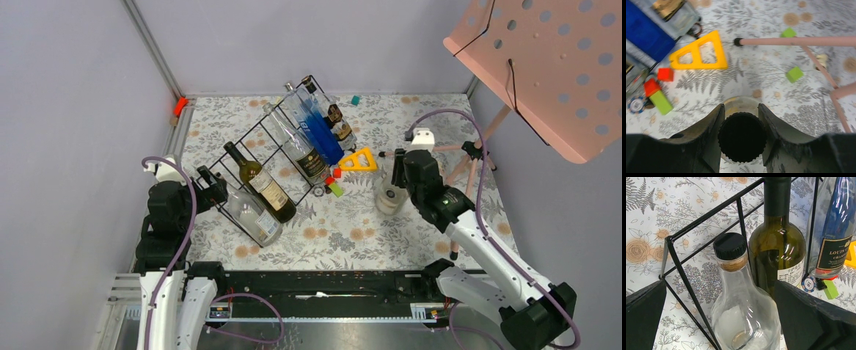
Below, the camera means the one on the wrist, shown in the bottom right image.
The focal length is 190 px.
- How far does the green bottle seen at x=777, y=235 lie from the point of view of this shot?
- 23.7 cm
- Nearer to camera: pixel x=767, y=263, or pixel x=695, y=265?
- pixel x=767, y=263
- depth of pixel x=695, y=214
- 39.2 cm
